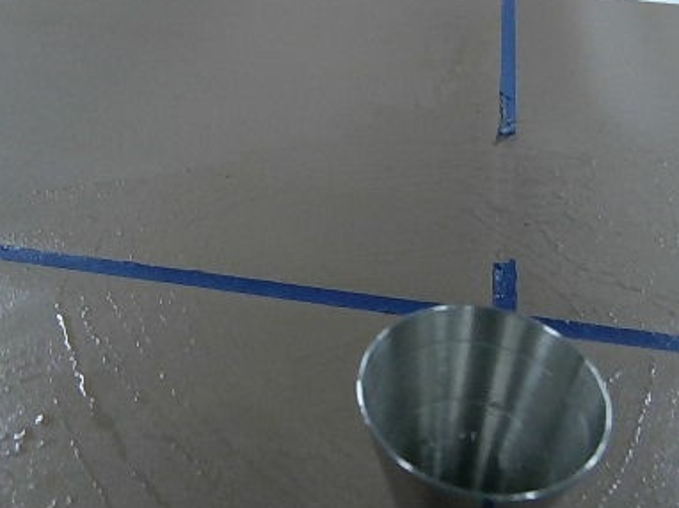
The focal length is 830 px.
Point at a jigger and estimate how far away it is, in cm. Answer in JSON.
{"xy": [486, 411], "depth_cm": 17.5}
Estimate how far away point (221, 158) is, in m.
0.443
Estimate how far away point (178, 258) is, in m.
0.371
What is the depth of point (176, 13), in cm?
61.1
